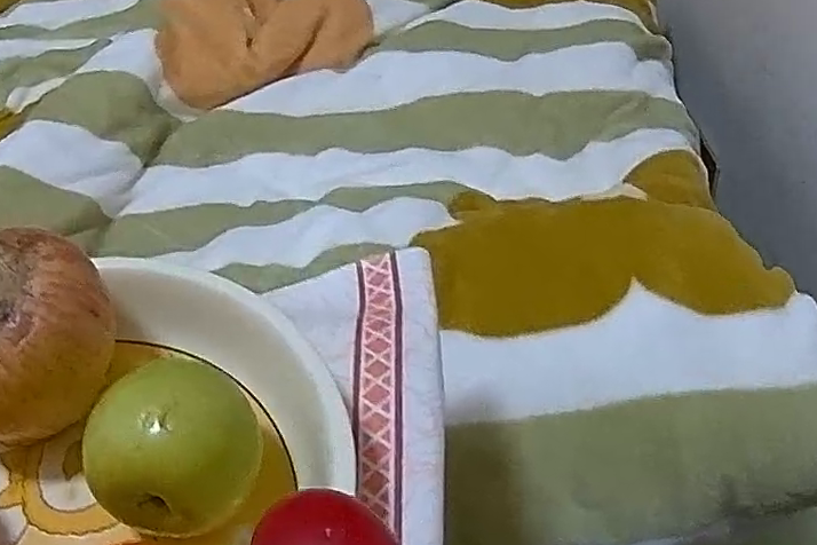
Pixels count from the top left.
- To approach the green apple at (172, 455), should a gripper at the image's centre head right or left in the picture?
- Left
- Bucketing x into two bins where bin 0 is the left half, which does the green apple fall in, column 1 or column 0?
- Column 0
